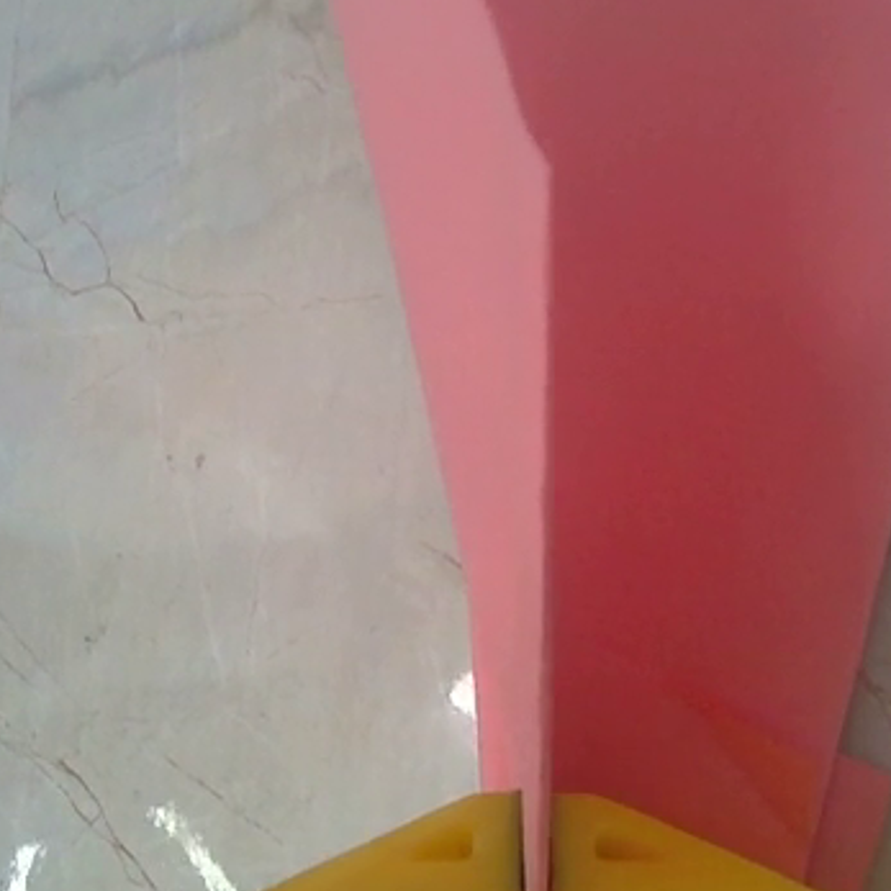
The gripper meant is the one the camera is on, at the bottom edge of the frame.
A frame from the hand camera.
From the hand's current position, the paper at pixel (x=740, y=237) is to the right.
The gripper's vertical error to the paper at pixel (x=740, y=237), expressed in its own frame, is 5.1 centimetres up.
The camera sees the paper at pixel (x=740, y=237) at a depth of 9.3 centimetres.
